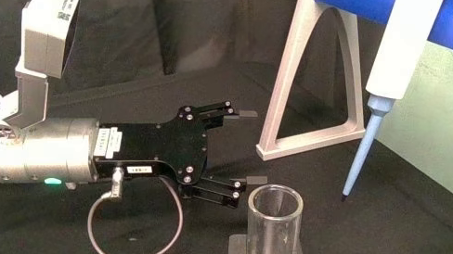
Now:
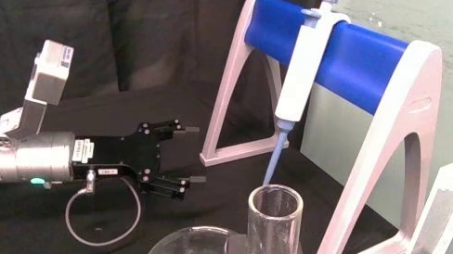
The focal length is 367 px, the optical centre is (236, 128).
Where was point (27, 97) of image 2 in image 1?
[20, 68]
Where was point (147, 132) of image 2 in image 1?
[189, 117]
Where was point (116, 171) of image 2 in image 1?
[150, 170]
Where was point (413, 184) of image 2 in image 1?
out of view
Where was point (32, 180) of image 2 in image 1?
[45, 180]
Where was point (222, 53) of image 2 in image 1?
[279, 28]
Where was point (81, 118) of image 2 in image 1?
[122, 105]
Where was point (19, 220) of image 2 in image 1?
[43, 224]
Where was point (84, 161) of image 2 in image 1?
[109, 156]
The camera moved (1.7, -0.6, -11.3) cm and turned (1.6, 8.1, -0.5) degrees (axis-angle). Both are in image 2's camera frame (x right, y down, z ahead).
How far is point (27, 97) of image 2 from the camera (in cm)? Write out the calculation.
In image 1: (20, 68)
Lens distortion: small
Corrected for the turn = (20, 68) rotated by (-1.6, -8.1, 0.5) degrees = (-55, 71)
Disparity in x = -55 − 27 = -82 px
Pixels from centre = -55 − 236 = -291 px
Depth = (focal length × move right − pixels from centre × move ahead) ÷ disparity = (367 × 1.7 − (-291) × (-11.3)) ÷ (-82) = (623.9 − 3288.3) ÷ (-82) = -2664.4 ÷ (-82) = 32.5 cm
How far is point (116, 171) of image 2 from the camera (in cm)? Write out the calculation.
In image 1: (150, 170)
Lens distortion: small
Corrected for the turn = (150, 170) rotated by (-1.6, -8.1, 0.5) degrees = (92, 182)
Disparity in x = 92 − 116 = -24 px
Pixels from centre = 92 − 236 = -144 px
Depth = (focal length × move right − pixels from centre × move ahead) ÷ disparity = (367 × 1.7 − (-144) × (-11.3)) ÷ (-24) = (623.9 − 1627.2) ÷ (-24) = -1003.3 ÷ (-24) = 41.8 cm
